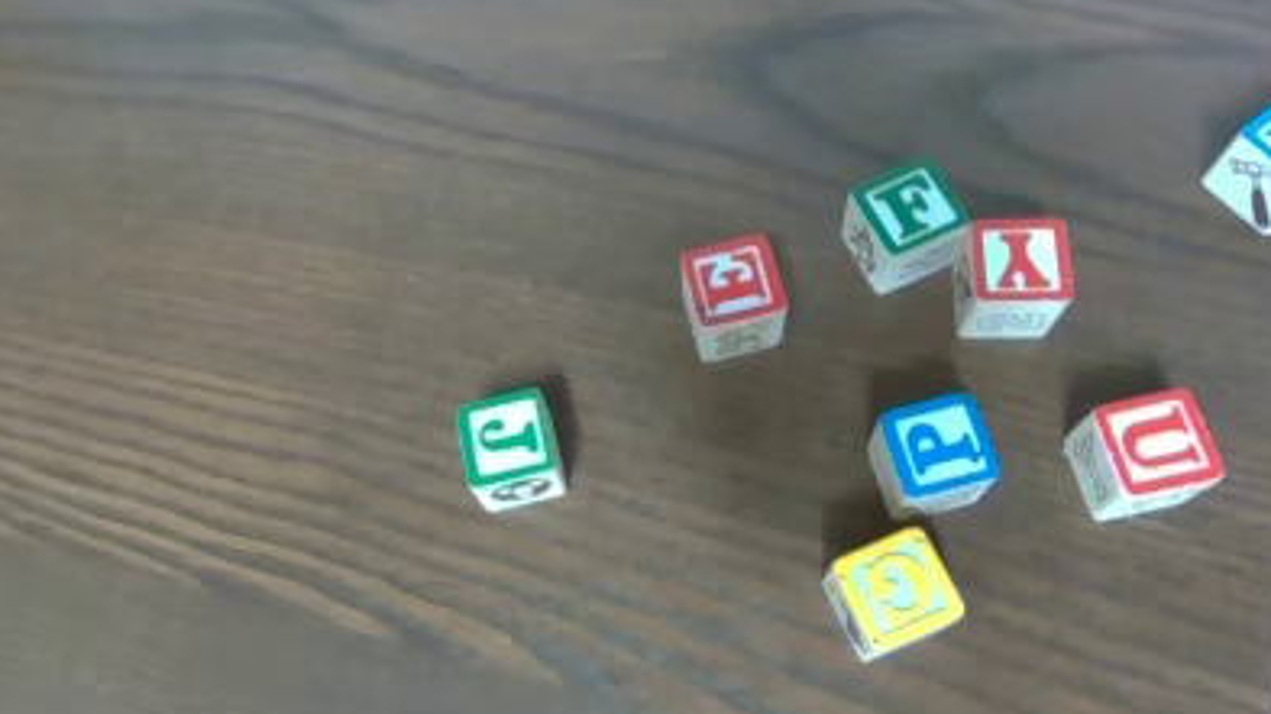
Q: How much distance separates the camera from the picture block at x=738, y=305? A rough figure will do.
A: ~14 inches
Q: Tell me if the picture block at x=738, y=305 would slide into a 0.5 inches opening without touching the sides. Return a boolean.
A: false
